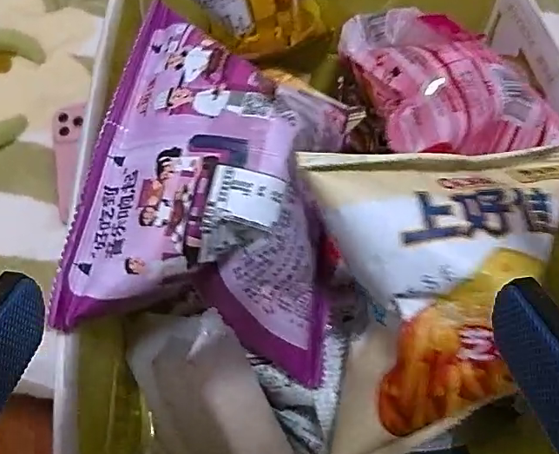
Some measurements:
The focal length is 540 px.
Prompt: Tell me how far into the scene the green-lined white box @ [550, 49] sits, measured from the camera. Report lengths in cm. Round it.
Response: 27 cm.

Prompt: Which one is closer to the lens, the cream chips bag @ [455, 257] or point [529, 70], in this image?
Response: The cream chips bag @ [455, 257].

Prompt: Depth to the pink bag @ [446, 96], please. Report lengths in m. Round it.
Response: 0.22 m.

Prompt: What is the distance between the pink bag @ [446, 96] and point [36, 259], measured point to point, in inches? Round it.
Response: 17 in.

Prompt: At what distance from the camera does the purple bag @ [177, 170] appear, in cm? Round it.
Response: 18 cm.

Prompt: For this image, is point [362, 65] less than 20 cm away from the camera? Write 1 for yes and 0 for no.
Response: 0

